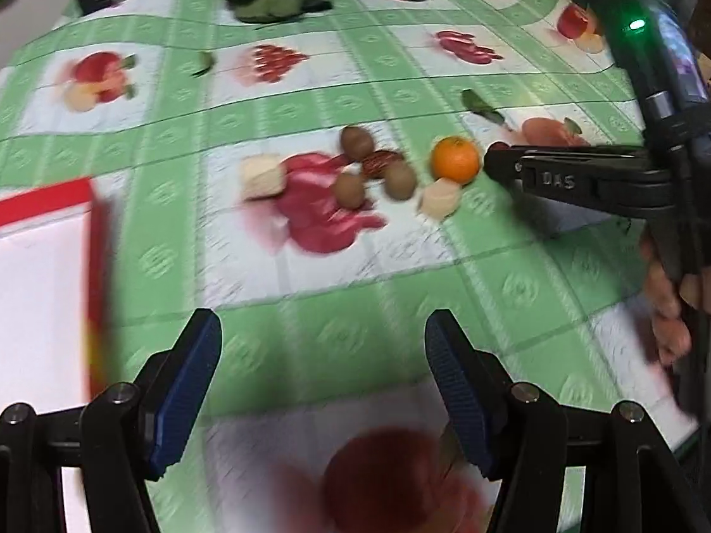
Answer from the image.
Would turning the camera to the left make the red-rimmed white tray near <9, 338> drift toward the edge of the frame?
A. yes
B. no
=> B
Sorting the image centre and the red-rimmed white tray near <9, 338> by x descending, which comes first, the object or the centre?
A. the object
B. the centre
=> B
